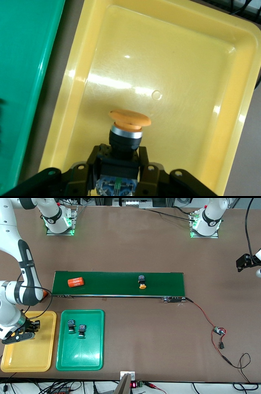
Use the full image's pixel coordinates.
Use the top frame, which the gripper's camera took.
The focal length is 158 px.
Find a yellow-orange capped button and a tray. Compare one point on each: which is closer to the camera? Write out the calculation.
Yellow-orange capped button: pixel (129, 118), depth ≈ 13.3 cm
Tray: pixel (183, 61), depth ≈ 24.7 cm
Compare the depths: 13.3 < 24.7
Closer to the camera: yellow-orange capped button
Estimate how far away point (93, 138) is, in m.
0.236
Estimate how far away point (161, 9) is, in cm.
22.2
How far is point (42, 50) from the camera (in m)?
0.222
